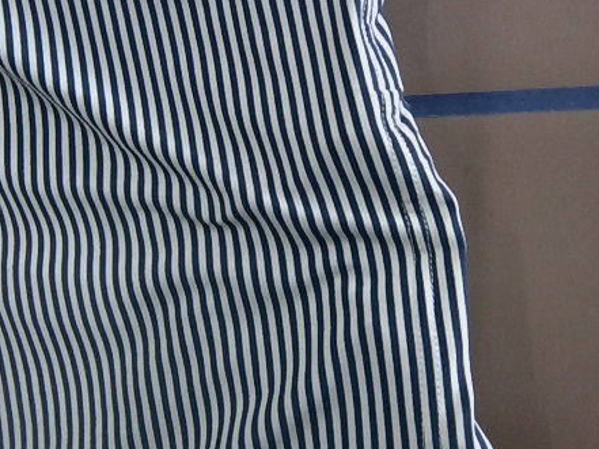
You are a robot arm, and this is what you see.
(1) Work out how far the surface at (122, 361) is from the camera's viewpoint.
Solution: Looks like 29.0 cm.
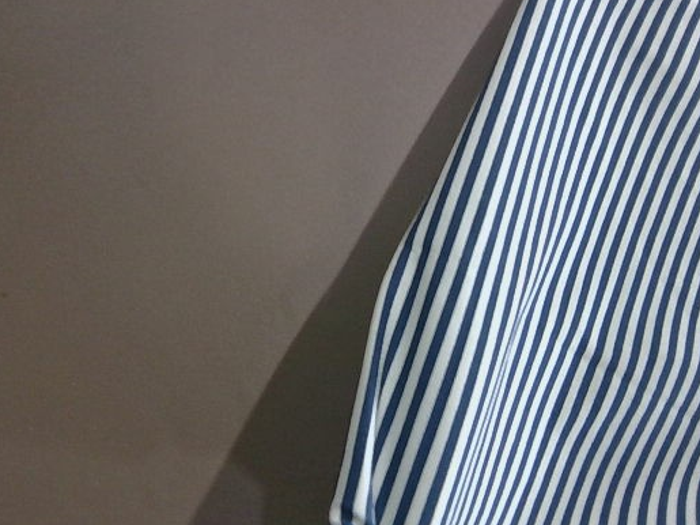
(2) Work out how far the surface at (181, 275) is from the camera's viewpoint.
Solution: Looks like 19.7 cm.
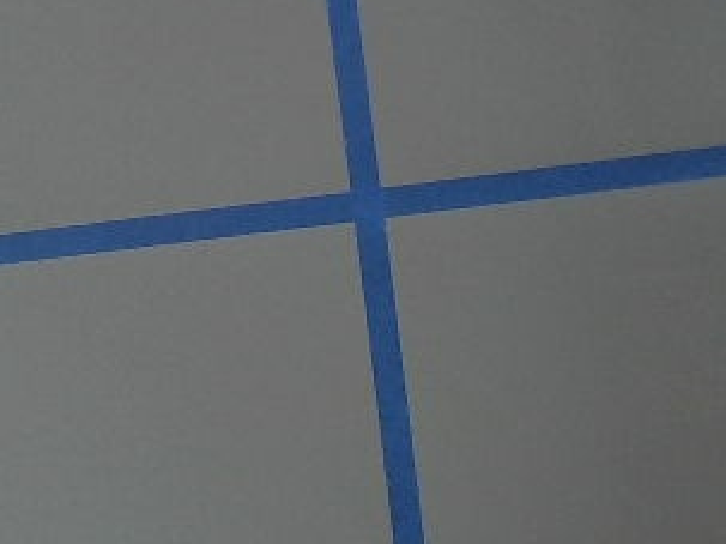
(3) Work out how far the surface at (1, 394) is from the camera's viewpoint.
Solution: Looks like 36.2 cm.
